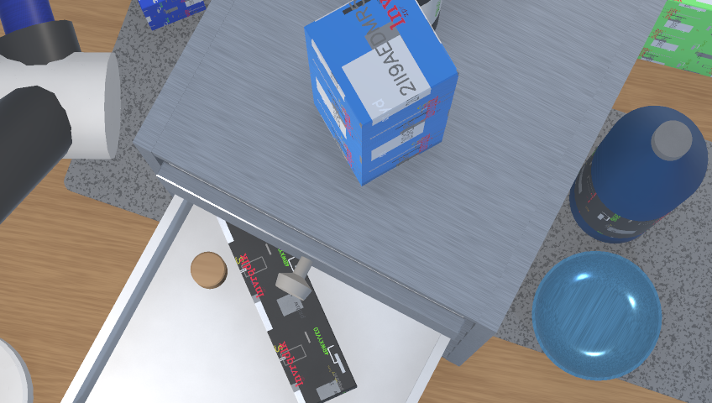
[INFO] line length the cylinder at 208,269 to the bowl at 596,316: 46 cm.
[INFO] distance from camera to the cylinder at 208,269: 131 cm.
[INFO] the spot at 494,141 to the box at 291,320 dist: 23 cm.
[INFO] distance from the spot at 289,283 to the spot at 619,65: 29 cm.
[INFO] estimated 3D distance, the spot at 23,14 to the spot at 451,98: 62 cm.
